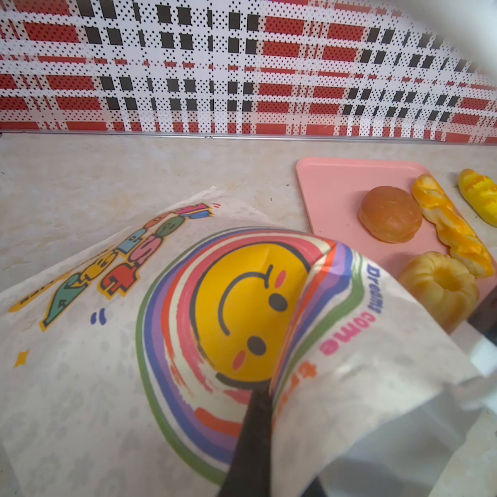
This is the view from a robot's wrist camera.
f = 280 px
Question: If the yellow loaf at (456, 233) were nudged toward the picture's centre line, which way would it travel, left or right?
A. right
B. left
Answer: B.

Question: In photo terms, if a rope tied to the yellow loaf is pulled leftwards, does the yellow loaf move toward the centre or away from the centre?
A. toward the centre
B. away from the centre
Answer: A.

Question: If the robot turned its wrist camera as little as possible so that the pink tray at (335, 182) ended up dead centre, would it turn right or left?
A. right
B. left
Answer: A.

